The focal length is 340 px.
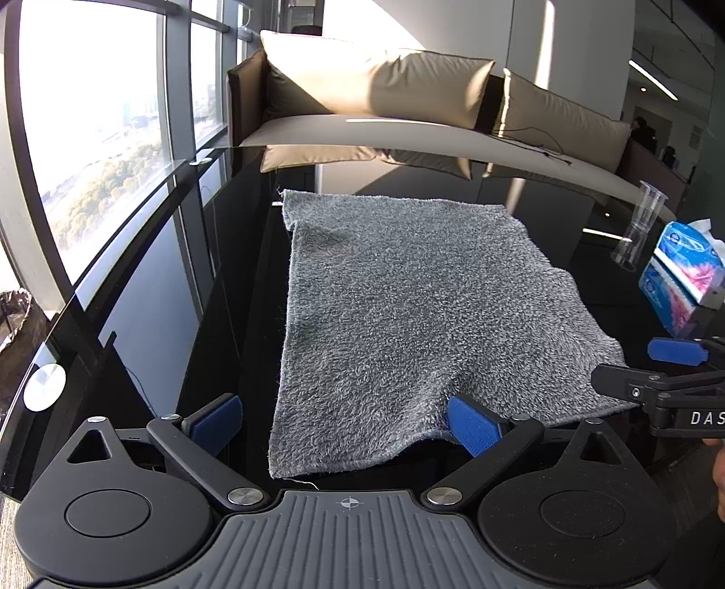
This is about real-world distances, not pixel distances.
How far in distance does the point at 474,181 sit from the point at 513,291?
30.6 cm

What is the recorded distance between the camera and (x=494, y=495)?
0.190 feet

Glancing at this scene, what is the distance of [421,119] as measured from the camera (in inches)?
48.31

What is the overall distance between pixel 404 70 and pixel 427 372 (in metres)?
1.385

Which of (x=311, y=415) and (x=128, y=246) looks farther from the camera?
(x=128, y=246)

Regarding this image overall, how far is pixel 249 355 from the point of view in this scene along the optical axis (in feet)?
0.636

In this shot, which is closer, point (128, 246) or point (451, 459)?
point (451, 459)

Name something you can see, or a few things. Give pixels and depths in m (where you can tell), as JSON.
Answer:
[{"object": "tissue pack", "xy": [684, 272]}, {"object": "grey fleece towel", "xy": [408, 317], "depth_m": 0.216}, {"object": "black glass table", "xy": [218, 290]}, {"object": "plastic cup", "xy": [639, 227]}]

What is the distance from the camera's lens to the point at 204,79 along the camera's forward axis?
2248 millimetres

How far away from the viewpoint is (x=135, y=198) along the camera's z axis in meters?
1.484

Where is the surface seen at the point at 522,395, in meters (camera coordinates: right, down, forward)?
(0.100, 0.045, 0.173)

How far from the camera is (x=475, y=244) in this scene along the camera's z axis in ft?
0.989

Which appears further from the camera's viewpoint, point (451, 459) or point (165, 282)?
point (165, 282)

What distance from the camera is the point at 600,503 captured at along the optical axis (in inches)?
1.87

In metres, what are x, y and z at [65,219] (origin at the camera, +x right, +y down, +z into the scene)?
(-1.087, -0.373, 0.929)

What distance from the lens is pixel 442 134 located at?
0.970m

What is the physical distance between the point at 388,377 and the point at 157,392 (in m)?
0.131

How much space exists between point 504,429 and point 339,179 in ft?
1.305
